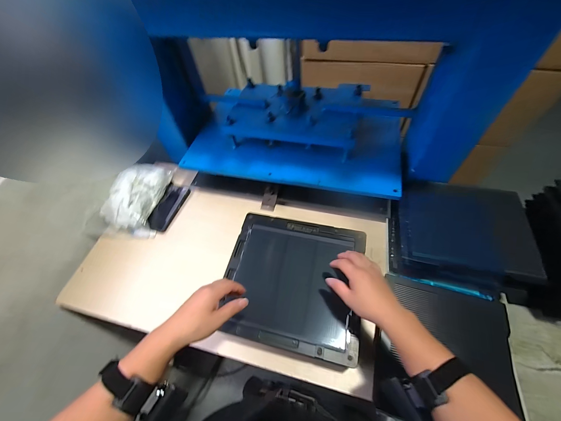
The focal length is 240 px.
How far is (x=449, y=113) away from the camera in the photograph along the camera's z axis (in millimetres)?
494

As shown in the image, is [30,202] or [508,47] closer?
[508,47]

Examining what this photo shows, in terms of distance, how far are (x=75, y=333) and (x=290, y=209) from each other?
2.105ft

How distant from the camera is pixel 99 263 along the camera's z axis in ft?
2.040

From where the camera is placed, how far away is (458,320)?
0.534m

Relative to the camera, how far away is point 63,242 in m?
0.606

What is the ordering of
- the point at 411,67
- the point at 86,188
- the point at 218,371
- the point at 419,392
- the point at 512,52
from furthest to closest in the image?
the point at 218,371 > the point at 411,67 > the point at 86,188 > the point at 512,52 > the point at 419,392

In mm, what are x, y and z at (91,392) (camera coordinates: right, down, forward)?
(-225, 217, 289)

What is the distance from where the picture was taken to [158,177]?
2.387ft

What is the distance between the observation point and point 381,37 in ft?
1.588

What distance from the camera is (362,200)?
2.156ft

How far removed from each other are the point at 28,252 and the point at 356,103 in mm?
871

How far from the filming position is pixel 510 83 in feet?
1.345

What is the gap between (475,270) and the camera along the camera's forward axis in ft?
1.579

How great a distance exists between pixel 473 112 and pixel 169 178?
0.784 meters

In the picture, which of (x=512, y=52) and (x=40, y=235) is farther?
(x=40, y=235)

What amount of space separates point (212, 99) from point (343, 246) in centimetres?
66.1

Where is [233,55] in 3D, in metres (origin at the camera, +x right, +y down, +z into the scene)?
(-0.236, -0.785, 1.231)

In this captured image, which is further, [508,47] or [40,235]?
[40,235]

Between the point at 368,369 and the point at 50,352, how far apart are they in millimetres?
725

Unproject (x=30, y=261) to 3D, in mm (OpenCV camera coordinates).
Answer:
(-558, 114, 543)

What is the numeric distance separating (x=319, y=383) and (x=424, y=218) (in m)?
0.417

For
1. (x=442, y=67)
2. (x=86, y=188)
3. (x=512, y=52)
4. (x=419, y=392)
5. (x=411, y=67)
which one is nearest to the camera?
(x=419, y=392)
